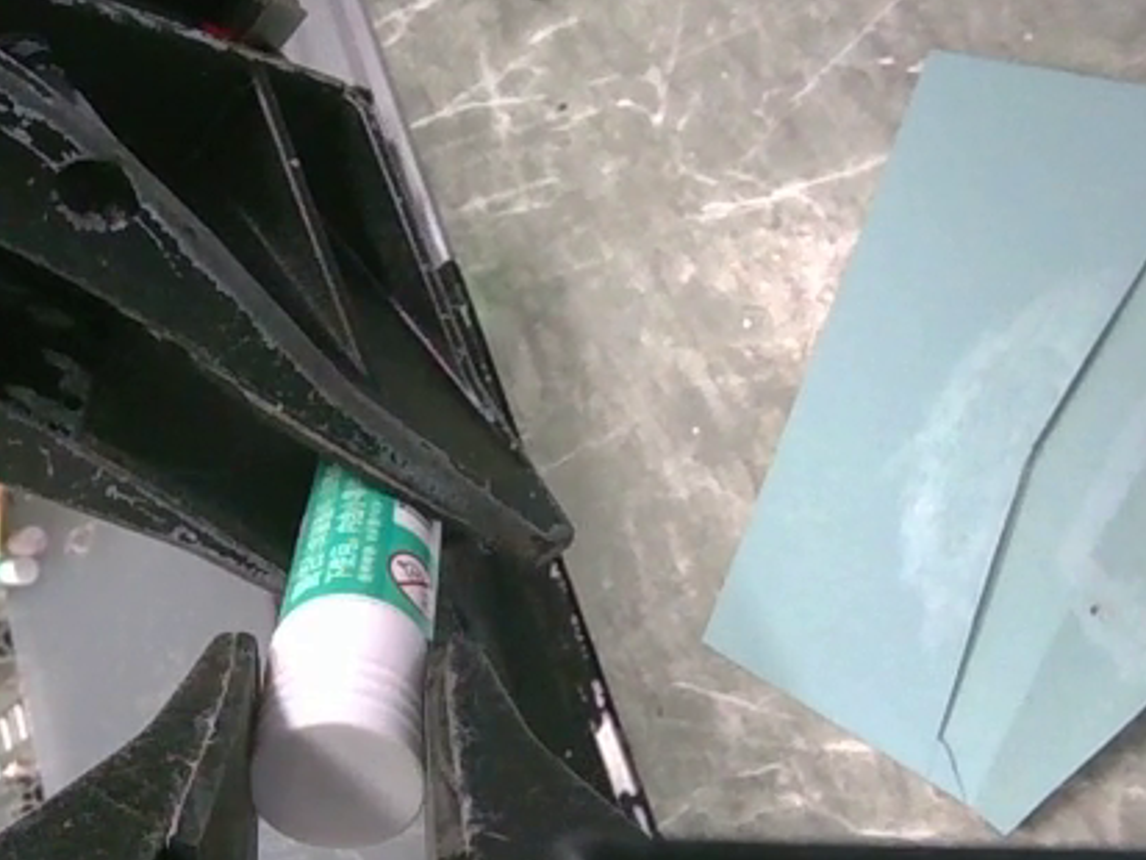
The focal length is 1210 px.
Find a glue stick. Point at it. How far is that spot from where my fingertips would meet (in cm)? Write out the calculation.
Where the fingertips would meet: pixel (360, 662), depth: about 14.9 cm
Glue stick: pixel (339, 767), depth: about 13.1 cm
Ahead = object depth - fingertip depth = 13.1 - 14.9 = -1.8 cm
Right of the fingertips: about -0.2 cm
Down from the fingertips: about 0.9 cm
Total distance = sqrt(ahead^2 + right^2 + down^2) = sqrt((-1.8)^2 + (-0.2)^2 + 0.9^2) = 2.0 cm
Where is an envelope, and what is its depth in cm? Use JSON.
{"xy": [1028, 514], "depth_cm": 37.2}
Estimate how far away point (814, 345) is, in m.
0.43
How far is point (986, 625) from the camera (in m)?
0.38
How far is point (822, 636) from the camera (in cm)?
42.3
